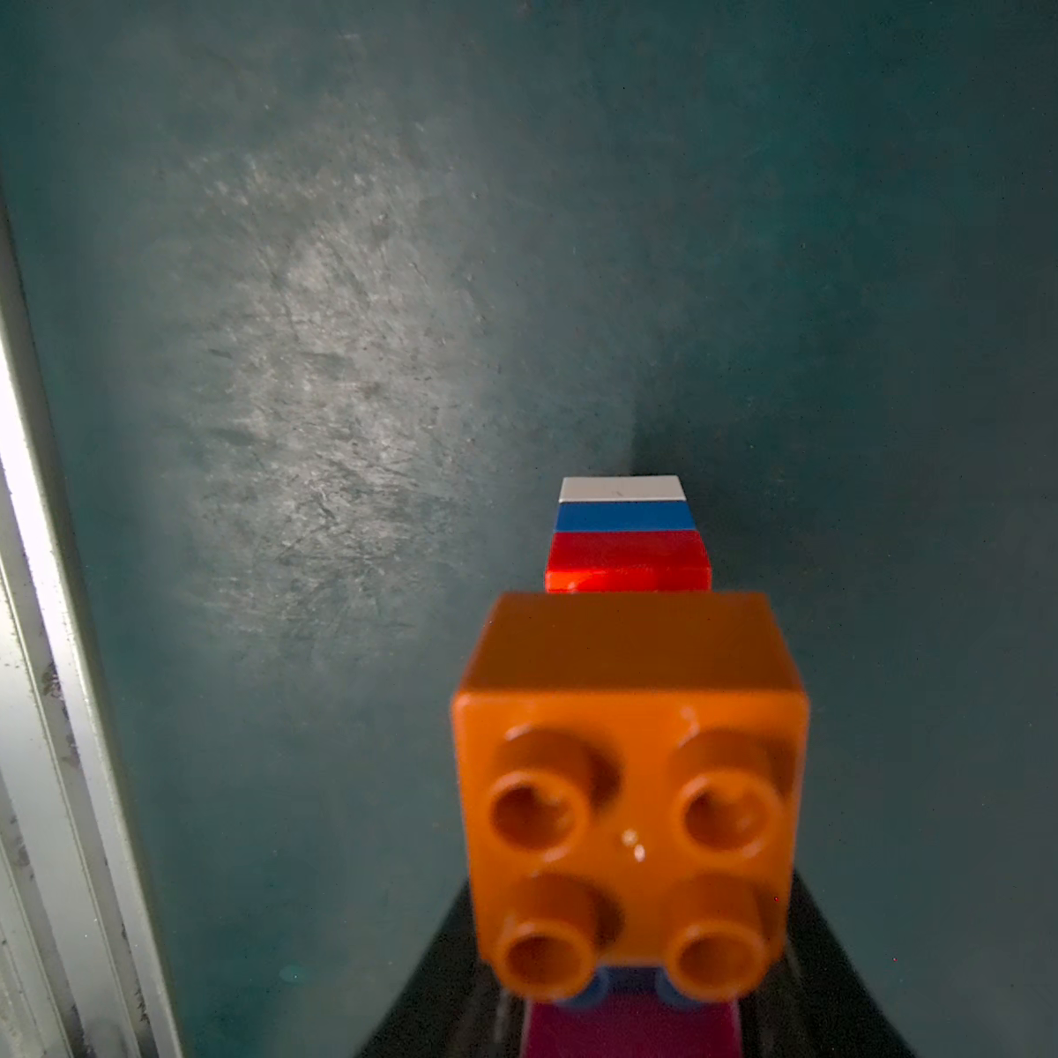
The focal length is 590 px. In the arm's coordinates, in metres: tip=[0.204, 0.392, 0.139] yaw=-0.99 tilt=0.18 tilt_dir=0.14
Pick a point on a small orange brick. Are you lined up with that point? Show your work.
Small orange brick: pixel (630, 778)
Spot straight below the gripper: (584, 558)
Gap right in the image ≈ -0.001 m
Gap up in the image ≈ 0.037 m, ignoring height (the point only appears below the landing spot because of the viewpoint)
Image right, in the arm's axes = (cos(yaw), sin(yaw)) = (cos(-0.99), sin(-0.99)) = (0.549, -0.836)
Image up, in the arm's axes = (-sin(yaw), cos(yaw)) = (0.836, 0.549)
Move = gap right · image right + gap up · image up = -0.001 · (0.549, -0.836) + 0.037 · (0.836, 0.549) = (0.030, 0.021) m
Target = tip + move = (0.204, 0.392) + (0.030, 0.021) = (0.234, 0.413) m
Distance to move = √(0.030² + 0.021²) = 0.037 m
Lined up (within 0.02 m)? 0.037 ≥ 0.02, so no
